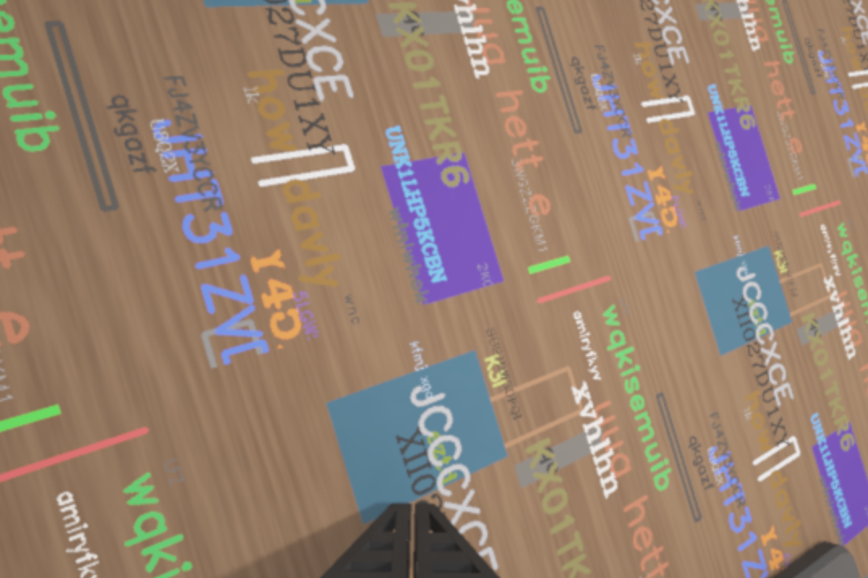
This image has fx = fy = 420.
am I lined up on the point at (x=431, y=266) to within 5 cm
no

the point at (x=41, y=144) less than 33 cm from the end effector fingertips
yes

Along the tool's pointing axis, how far past the tip is the point at (x=431, y=266)? Answer in cm.
3.2 cm

to point at the point at (x=867, y=60) how must the gripper move in left right and up down
Answer in cm.
right by 25.6 cm; up by 16.9 cm

What is the remaining forward travel for the fingers to reach the point at (x=867, y=60)? Answer in cm.
15.5 cm

